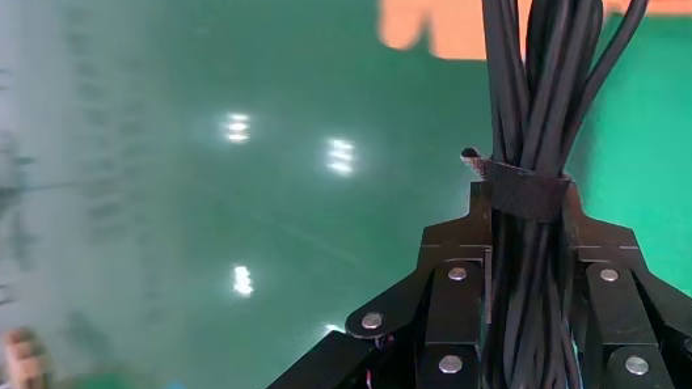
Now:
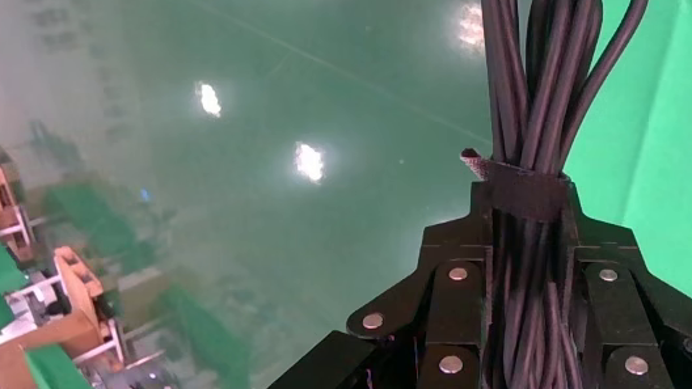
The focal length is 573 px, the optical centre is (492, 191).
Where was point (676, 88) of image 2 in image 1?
out of view
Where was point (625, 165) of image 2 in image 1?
out of view
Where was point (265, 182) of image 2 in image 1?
hidden
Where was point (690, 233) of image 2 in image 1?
out of view
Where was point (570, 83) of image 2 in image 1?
on the gripper
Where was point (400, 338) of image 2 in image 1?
on the gripper
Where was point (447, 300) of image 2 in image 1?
on the gripper
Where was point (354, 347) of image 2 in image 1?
on the gripper
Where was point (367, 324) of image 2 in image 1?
on the gripper
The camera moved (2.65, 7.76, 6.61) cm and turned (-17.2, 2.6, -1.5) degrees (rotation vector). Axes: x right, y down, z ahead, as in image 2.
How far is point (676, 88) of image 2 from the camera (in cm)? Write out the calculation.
Same point in image 1: out of view, so can't triangulate
Depth by eye: about 40.6 cm
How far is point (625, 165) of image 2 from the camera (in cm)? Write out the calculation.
Same point in image 1: out of view, so can't triangulate
Depth by eye: about 45.2 cm
